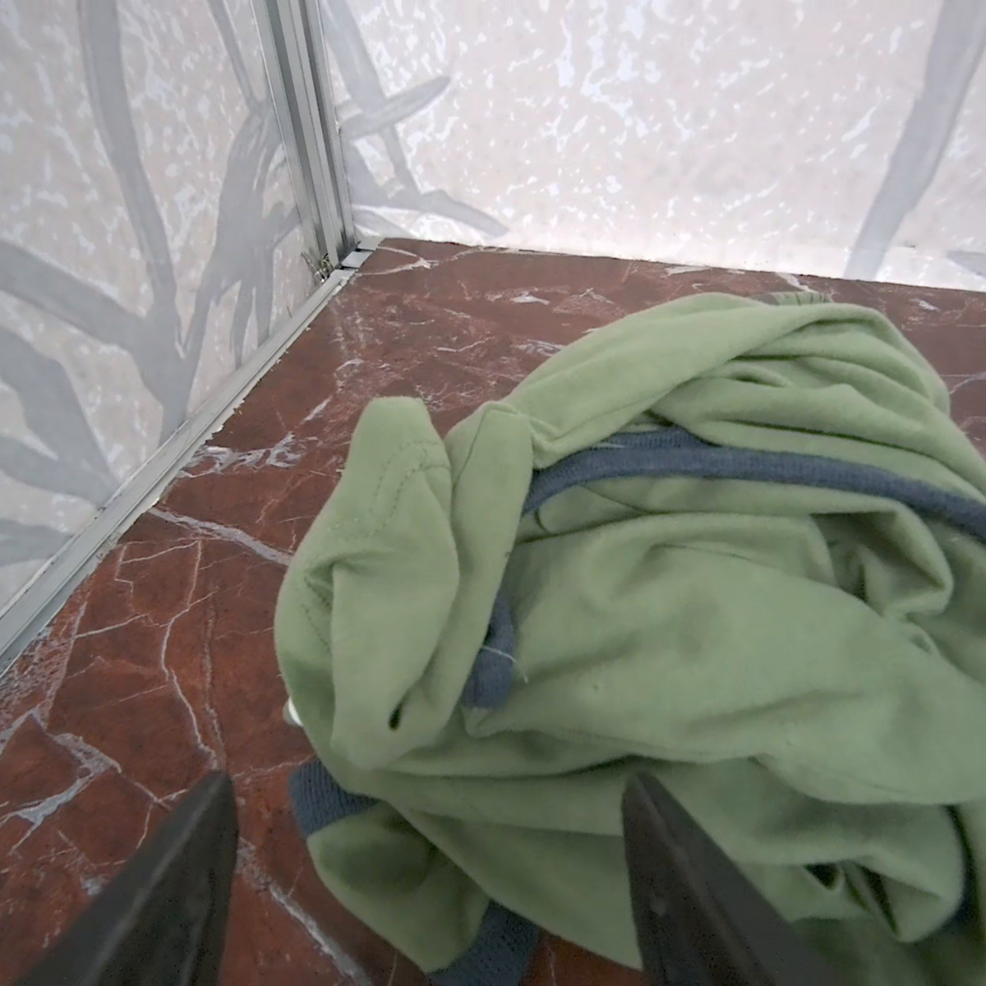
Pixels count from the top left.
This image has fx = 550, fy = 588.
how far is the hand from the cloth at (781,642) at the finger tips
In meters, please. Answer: 0.084 meters
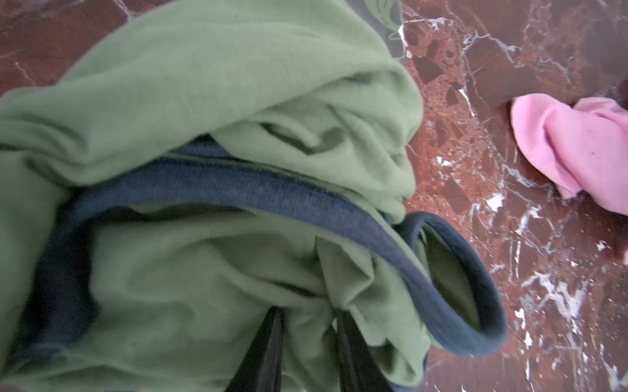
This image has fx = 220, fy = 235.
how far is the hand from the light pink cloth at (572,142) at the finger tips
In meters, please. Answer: 0.291 meters
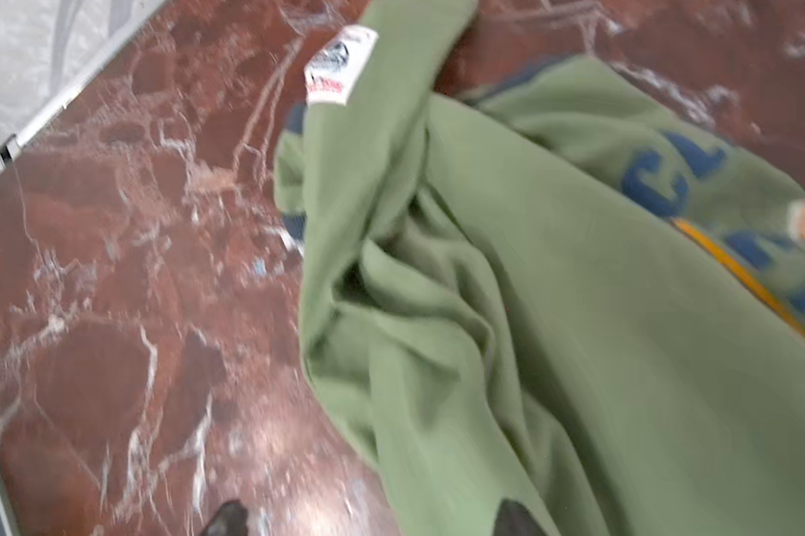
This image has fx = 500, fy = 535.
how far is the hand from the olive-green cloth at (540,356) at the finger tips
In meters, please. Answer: 0.108 meters
